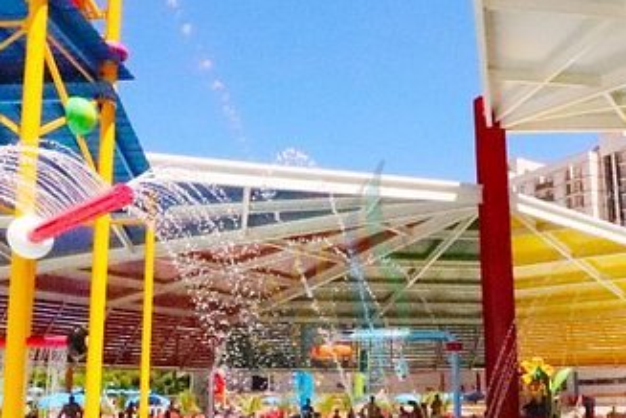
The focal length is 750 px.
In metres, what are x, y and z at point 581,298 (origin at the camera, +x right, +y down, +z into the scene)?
(9.10, 3.04, 24.99)

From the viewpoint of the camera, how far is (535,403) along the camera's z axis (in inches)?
746

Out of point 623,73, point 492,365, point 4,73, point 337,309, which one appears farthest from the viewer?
point 337,309

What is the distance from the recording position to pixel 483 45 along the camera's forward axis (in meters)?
10.8

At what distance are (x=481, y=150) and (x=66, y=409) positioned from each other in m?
15.3

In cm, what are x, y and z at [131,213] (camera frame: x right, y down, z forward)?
(-289, 11, 1216)

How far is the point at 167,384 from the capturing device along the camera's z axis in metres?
62.6

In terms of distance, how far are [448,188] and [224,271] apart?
700cm

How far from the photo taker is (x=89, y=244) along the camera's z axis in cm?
1545

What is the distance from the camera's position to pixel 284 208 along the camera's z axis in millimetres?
13753

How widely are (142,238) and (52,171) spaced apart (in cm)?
689

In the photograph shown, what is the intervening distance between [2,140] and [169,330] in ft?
54.4

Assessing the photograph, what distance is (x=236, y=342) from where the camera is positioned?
108 ft

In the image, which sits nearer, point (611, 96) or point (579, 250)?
point (611, 96)

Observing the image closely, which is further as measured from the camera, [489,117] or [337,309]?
[337,309]

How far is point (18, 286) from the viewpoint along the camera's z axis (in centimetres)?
692

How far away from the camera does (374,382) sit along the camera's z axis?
40.8 m

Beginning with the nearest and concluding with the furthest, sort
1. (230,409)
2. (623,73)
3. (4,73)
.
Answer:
(4,73)
(623,73)
(230,409)

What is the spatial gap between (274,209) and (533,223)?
21.1 ft

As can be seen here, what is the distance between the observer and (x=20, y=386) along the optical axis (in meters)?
6.59

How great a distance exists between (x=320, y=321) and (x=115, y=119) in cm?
2026

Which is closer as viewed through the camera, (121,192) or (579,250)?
(121,192)

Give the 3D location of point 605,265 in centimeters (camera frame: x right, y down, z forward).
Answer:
(805, 157, 2030)
